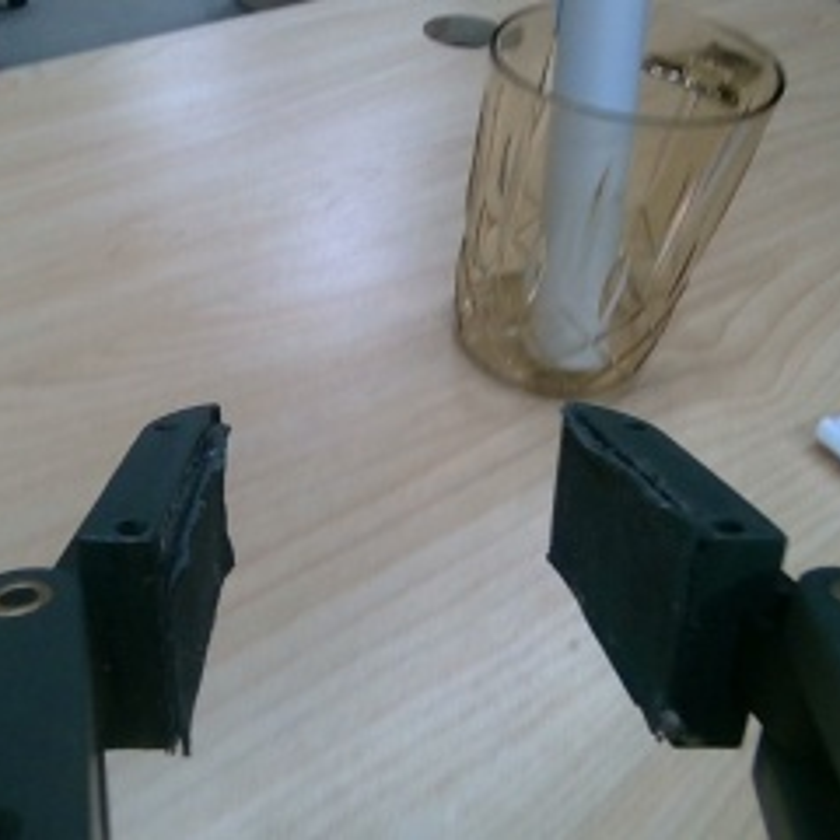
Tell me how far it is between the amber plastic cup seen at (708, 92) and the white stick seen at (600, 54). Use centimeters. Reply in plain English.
I get 4.9 cm.
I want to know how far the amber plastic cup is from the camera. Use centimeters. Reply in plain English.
Somewhere near 23.3 cm.
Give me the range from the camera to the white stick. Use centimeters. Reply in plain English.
Around 20.9 cm.
